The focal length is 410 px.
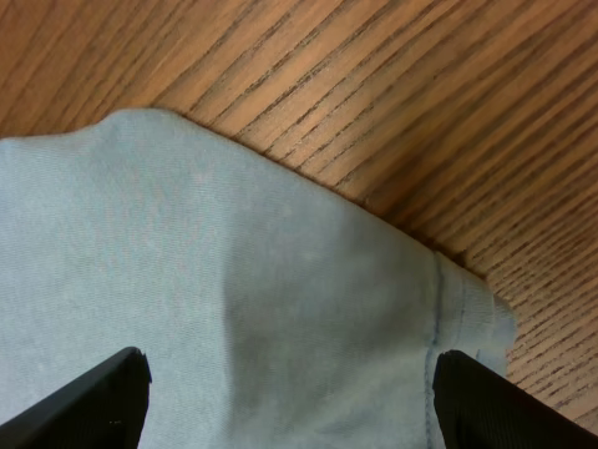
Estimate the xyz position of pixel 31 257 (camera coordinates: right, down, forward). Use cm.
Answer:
(-10.1, 1.3, 15.0)

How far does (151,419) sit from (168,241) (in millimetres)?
73

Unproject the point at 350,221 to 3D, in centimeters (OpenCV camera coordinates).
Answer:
(1.6, -0.1, 12.7)

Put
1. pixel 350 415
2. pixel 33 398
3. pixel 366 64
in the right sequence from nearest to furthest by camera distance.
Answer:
pixel 366 64
pixel 350 415
pixel 33 398

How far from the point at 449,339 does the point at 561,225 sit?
47 mm

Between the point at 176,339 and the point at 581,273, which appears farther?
the point at 176,339

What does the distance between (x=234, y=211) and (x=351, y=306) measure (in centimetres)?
4.9

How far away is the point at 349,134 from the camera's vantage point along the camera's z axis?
0.122 meters

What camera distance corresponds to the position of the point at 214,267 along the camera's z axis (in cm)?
13.8

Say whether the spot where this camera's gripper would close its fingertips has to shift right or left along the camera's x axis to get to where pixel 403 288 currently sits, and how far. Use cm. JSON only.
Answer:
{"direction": "right", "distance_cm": 3.5}

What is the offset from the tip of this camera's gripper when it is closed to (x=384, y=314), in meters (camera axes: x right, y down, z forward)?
(0.029, -0.006, 0.035)

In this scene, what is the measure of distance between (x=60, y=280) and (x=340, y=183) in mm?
111

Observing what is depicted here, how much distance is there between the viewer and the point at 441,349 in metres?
0.129

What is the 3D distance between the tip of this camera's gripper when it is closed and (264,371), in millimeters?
51

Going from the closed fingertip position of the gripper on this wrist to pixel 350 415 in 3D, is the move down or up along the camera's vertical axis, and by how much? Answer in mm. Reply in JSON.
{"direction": "down", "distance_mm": 32}

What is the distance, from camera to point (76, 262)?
0.147m

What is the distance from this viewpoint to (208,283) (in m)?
0.139

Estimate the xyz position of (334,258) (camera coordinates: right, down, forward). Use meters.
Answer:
(0.011, 0.011, 0.130)

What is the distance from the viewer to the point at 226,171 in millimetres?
130

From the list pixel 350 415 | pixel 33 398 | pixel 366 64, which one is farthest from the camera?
pixel 33 398

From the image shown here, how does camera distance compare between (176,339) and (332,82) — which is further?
(176,339)

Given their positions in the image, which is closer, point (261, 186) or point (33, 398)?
point (261, 186)

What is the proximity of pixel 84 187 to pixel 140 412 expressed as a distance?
0.084 metres

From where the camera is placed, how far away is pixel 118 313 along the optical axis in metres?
0.148

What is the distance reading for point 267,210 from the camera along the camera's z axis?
0.131m

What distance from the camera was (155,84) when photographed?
129mm

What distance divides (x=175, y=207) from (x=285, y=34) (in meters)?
0.066
